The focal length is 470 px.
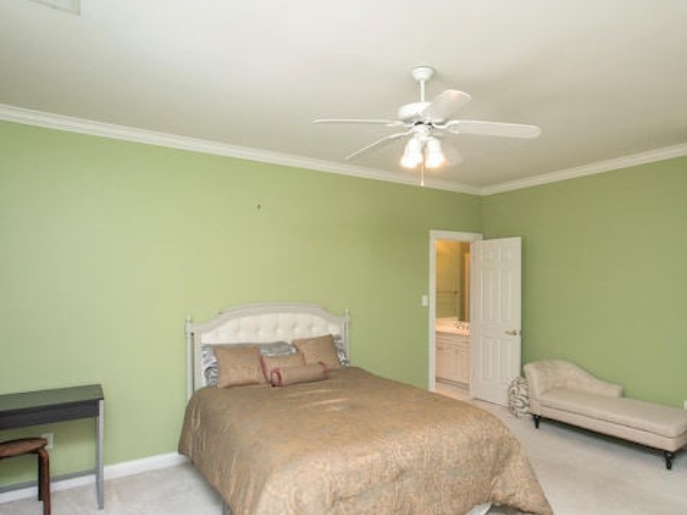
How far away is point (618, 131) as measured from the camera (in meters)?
3.55

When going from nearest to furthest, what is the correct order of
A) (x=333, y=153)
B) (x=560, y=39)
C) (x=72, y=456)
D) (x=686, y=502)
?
(x=560, y=39)
(x=686, y=502)
(x=72, y=456)
(x=333, y=153)

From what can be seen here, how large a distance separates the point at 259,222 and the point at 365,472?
8.75ft

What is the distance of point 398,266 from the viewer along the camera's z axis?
516 cm

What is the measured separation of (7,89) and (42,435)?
233 centimetres

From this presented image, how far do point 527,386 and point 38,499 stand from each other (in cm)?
421

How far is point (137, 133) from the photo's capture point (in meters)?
3.84

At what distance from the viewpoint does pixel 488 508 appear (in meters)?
2.86

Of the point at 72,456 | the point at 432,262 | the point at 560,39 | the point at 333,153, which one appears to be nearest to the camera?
the point at 560,39

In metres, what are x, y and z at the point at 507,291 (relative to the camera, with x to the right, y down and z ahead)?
(1.91, 0.39, 5.31)

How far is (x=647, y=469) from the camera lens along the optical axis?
11.4 feet

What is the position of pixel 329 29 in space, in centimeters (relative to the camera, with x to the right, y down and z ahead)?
(-6, -105, 221)

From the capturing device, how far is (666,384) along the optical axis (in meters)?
4.04

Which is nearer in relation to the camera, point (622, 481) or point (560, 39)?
point (560, 39)

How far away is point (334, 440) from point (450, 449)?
0.66 metres

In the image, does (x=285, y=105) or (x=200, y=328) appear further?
(x=200, y=328)

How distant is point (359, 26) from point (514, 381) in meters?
4.20

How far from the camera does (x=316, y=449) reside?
2325mm

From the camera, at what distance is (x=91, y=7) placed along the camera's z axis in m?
2.14

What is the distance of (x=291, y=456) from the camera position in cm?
228

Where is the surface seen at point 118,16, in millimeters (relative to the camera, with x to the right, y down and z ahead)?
(-983, -1062, 2191)

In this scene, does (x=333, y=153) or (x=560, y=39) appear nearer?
(x=560, y=39)

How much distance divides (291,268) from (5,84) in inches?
96.0
